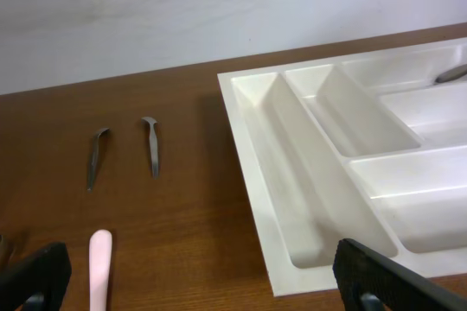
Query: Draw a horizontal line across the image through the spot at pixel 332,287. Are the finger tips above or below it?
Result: Above
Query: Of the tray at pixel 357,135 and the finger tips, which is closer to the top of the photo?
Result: The tray at pixel 357,135
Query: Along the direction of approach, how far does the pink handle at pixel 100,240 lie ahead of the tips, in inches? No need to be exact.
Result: 5
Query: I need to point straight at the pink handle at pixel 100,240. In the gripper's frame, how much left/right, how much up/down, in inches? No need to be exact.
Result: left 4, down 5
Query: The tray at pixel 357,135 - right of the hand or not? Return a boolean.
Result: True
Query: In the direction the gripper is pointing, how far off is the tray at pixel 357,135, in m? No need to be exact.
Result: 0.26
